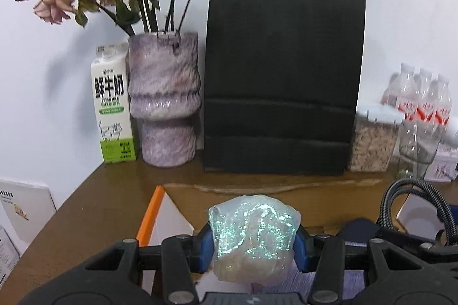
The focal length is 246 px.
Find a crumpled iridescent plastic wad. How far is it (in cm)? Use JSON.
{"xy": [253, 237], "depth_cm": 12.5}
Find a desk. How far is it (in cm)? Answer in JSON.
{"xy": [101, 194], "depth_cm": 34.8}
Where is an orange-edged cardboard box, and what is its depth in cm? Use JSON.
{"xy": [150, 221], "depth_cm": 20.0}
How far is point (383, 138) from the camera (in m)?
0.42
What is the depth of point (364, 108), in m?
0.42
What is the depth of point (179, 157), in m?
0.44
